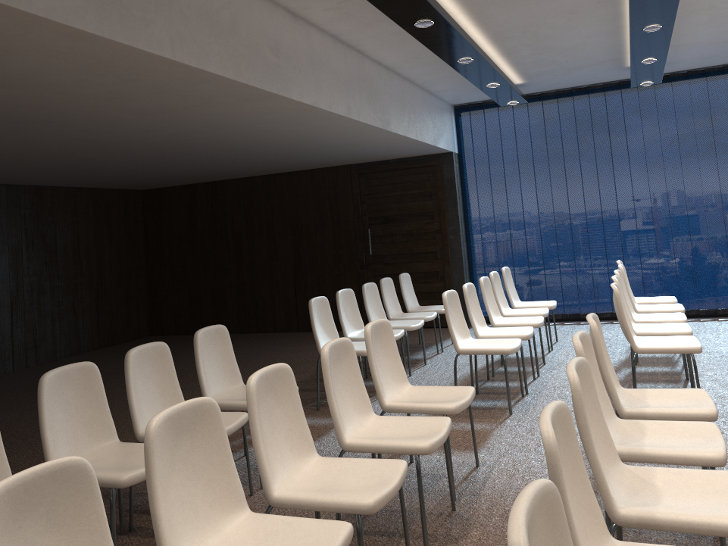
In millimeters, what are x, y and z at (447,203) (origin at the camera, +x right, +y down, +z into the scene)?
(1177, -982, 9320)

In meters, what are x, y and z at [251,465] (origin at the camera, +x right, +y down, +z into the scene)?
(-0.72, 1.21, 4.49)

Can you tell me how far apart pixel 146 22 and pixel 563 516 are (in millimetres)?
3060

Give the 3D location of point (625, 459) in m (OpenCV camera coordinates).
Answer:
(1.04, 0.73, 2.76)

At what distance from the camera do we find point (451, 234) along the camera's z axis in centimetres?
934

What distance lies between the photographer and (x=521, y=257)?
9.23 metres

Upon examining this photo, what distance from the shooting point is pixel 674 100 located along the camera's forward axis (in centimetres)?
826

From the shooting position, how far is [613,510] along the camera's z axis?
87.8 inches

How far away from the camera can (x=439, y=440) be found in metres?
3.16

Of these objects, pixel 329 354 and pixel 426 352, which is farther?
pixel 426 352

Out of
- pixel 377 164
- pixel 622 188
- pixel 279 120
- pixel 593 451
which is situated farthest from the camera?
pixel 377 164

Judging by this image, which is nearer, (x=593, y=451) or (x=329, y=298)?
(x=593, y=451)

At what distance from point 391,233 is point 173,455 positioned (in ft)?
24.8

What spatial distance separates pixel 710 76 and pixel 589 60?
201cm

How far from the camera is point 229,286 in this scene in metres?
10.8

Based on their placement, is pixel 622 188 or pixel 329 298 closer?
pixel 622 188

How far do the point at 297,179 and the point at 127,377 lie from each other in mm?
6792

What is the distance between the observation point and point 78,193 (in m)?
9.99

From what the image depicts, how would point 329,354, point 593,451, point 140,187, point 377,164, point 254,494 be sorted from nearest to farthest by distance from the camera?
point 593,451 < point 329,354 < point 254,494 < point 377,164 < point 140,187

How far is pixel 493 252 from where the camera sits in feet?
30.8

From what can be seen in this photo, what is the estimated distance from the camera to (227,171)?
373 inches

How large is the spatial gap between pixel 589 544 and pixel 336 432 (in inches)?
57.9

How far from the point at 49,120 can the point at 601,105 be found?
6.76 m
